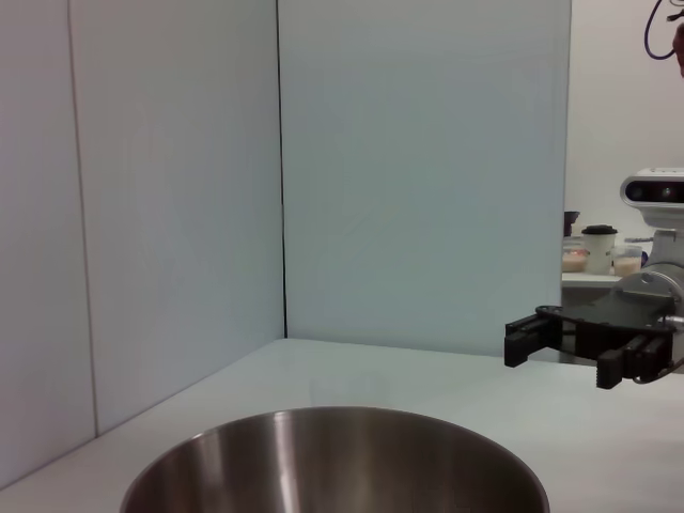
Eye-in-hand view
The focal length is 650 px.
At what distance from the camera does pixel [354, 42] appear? 88.8 cm.
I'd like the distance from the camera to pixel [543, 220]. 82.9 cm.
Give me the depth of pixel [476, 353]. 88.5 cm.
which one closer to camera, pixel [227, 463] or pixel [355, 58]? Pixel [227, 463].
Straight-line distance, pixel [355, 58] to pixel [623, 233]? 149.1 cm.
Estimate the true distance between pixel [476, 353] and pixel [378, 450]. 47.9 cm.
